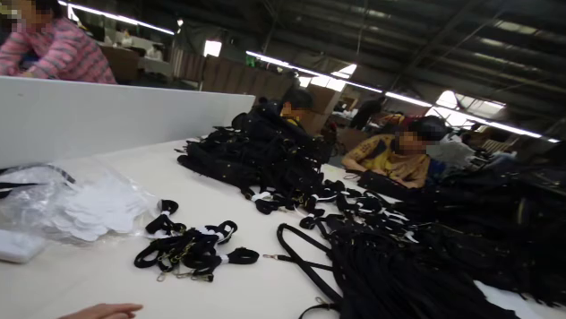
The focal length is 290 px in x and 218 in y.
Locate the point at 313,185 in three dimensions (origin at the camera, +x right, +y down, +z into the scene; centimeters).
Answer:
(12.0, 14.1, 117.6)

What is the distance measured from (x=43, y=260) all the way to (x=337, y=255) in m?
0.65

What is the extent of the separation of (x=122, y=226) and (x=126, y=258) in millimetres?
111

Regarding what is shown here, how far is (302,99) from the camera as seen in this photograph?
1.94m

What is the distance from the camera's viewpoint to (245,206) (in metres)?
0.91

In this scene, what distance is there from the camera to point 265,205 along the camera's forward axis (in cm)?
96.6

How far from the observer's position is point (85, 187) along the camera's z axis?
651 millimetres

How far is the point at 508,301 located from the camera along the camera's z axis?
75.8 cm

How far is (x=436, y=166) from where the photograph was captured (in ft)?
23.51

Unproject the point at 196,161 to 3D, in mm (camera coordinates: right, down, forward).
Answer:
(-326, 7, 1088)

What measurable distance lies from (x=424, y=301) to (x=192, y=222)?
1.860ft

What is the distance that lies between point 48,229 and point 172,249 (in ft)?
0.79

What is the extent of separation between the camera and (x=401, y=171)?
1906 mm

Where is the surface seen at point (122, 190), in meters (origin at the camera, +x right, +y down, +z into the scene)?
(-0.401, 0.097, 0.682)

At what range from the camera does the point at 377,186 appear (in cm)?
161.8

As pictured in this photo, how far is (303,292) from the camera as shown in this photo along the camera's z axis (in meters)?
0.55

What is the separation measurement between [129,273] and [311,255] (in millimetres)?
443

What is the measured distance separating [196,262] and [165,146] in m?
0.90
